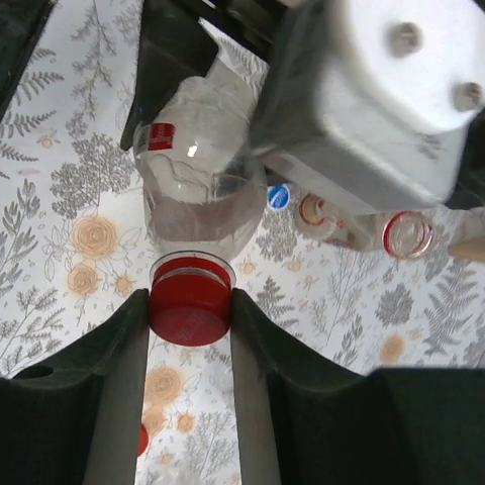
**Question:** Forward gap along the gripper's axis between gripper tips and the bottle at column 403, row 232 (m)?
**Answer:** 0.128 m

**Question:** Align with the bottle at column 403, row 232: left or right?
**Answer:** right

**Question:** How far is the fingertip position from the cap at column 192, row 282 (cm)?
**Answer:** 1.8 cm

